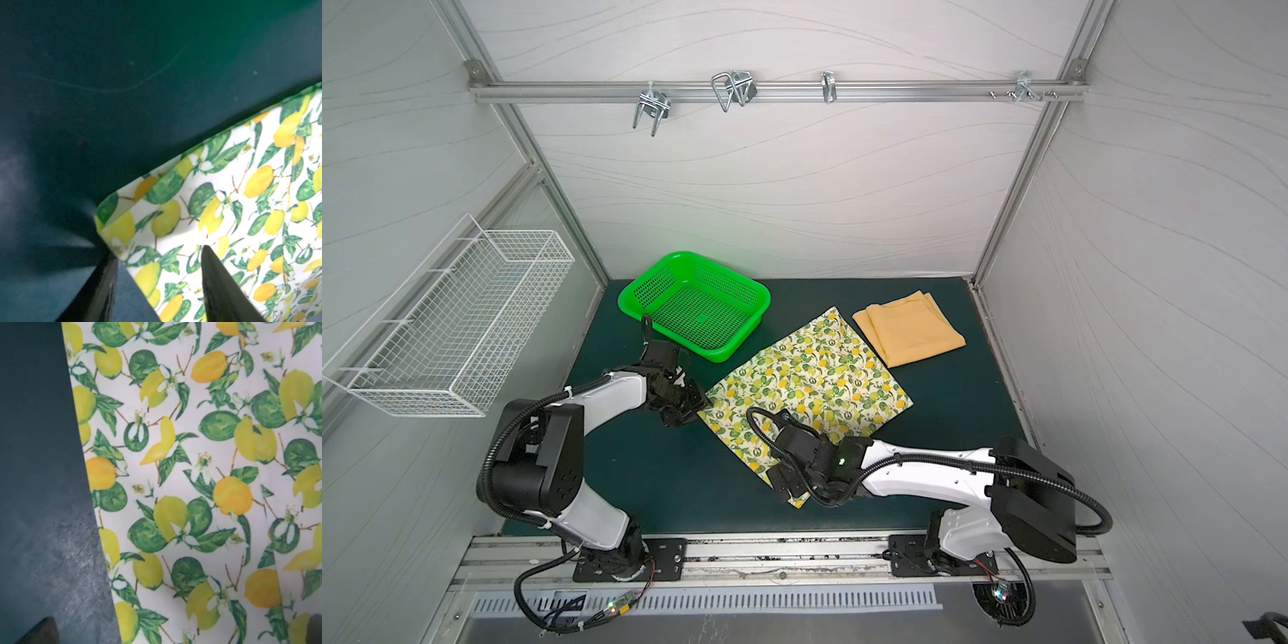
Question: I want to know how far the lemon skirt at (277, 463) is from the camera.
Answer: 15.2 centimeters

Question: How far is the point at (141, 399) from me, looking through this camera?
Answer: 17.0 centimeters

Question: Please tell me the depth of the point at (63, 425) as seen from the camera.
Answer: 17.9 centimeters

